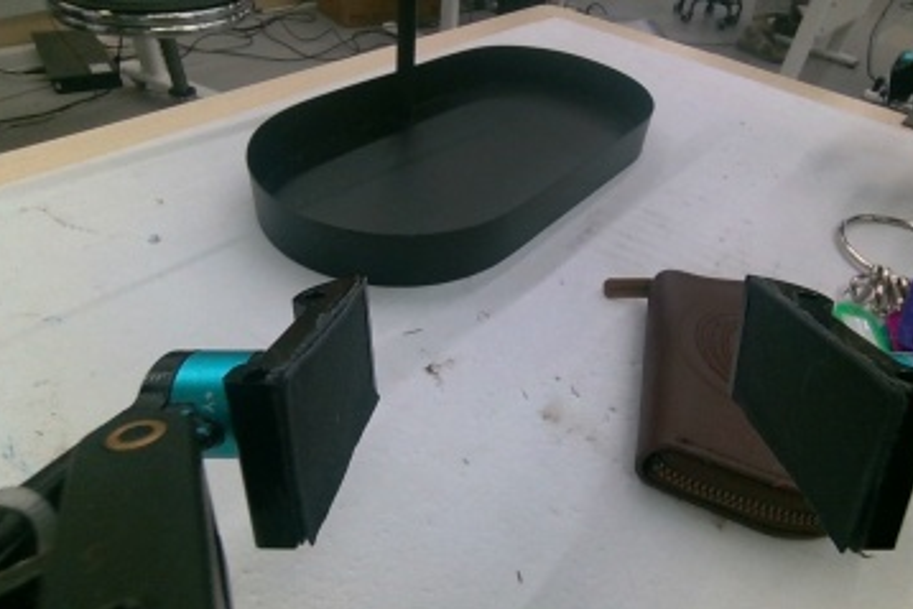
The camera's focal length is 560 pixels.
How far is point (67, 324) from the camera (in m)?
0.222
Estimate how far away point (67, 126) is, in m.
1.531
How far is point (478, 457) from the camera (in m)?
0.198
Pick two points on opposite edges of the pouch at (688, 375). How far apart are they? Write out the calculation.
Real span ≈ 10.5 cm
Edges: (656, 276), (735, 519)
Span in pixels = sqrt((735 - 656)^2 + (519 - 276)^2) = 256 px
